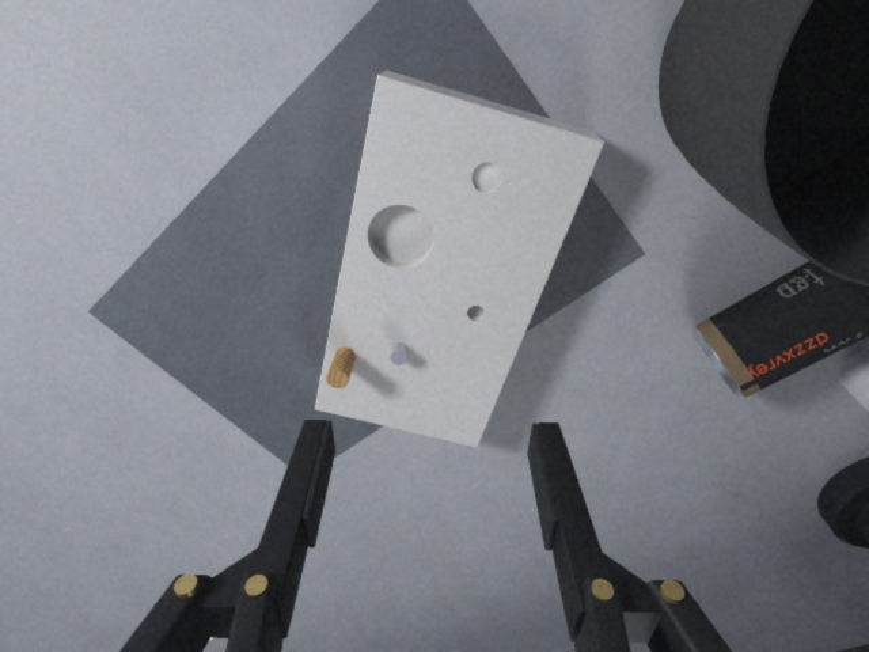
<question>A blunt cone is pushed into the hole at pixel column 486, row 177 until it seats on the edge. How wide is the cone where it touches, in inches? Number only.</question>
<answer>0.6</answer>
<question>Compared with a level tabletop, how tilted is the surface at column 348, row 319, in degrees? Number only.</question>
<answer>0</answer>
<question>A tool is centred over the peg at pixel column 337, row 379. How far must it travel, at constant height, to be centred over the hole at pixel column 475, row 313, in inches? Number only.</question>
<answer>3.5</answer>
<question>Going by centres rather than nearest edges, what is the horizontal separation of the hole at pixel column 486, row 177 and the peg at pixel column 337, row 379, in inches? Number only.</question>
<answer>5.7</answer>
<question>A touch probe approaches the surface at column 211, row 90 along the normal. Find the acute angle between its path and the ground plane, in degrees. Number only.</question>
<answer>90</answer>
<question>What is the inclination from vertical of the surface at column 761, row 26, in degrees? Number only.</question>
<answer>0</answer>
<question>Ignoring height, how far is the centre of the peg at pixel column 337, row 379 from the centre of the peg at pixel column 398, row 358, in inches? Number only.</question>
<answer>1.4</answer>
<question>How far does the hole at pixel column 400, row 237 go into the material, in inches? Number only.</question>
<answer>0.4</answer>
